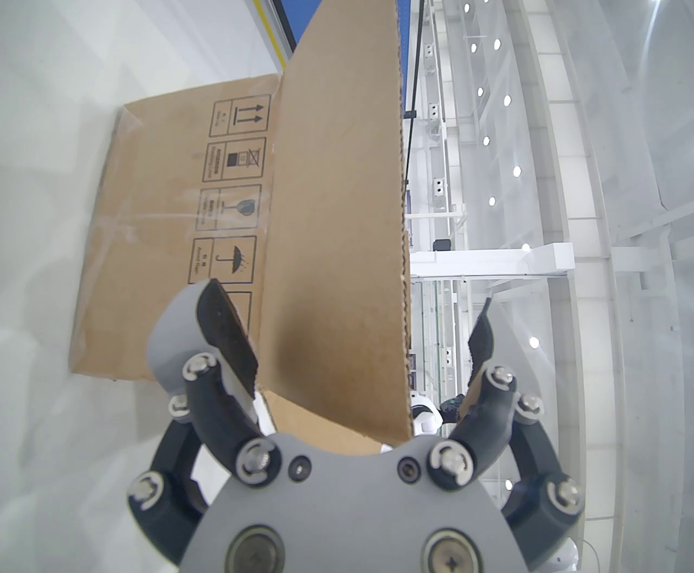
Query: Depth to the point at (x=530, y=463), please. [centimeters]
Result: 7 cm
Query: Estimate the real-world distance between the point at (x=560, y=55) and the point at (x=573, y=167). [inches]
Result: 81 in
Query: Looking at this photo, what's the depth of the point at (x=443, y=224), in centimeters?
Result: 553 cm
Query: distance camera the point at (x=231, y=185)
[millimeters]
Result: 182 mm
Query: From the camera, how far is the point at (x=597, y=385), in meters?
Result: 3.48 m
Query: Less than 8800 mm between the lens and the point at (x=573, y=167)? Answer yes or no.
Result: yes
